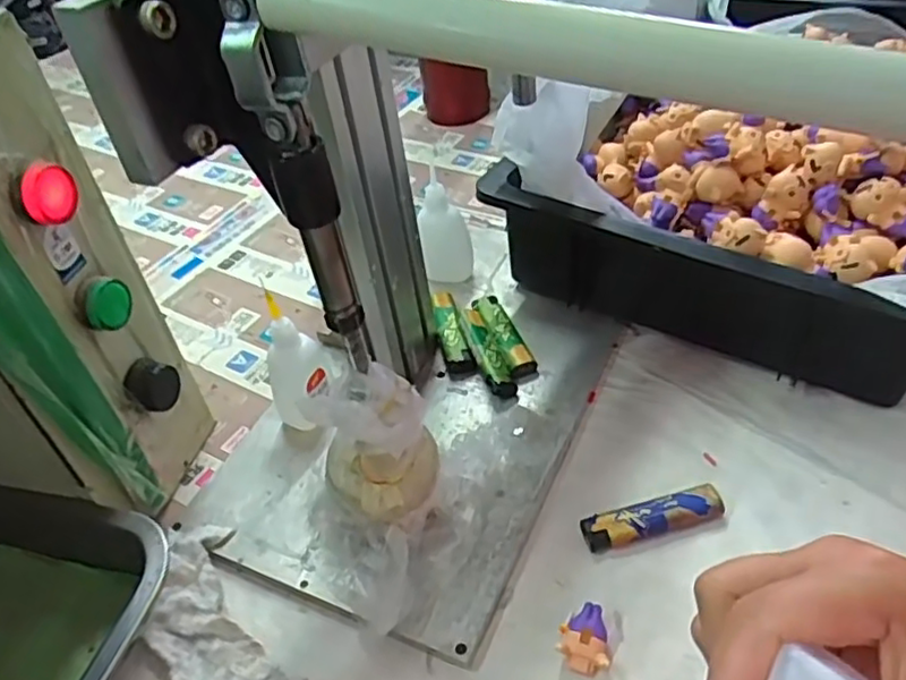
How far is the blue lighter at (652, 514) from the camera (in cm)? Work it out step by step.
Edge pixels: (584, 538), (723, 500)
Real span ≈ 8.2 cm
Apparent span = sqrt((723 - 584)^2 + (538 - 500)^2) = 144 px
Focal length ≈ 720 px
Depth = focal length * real span / apparent span = 720 * 8.2 / 144 = 41.0 cm
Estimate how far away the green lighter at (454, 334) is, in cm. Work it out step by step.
Edge pixels: (438, 291), (463, 376)
Real span ≈ 6.5 cm
Apparent span = sqrt((463 - 438)^2 + (376 - 291)^2) = 89 px
Depth = focal length * real span / apparent span = 720 * 6.5 / 89 = 52.6 cm
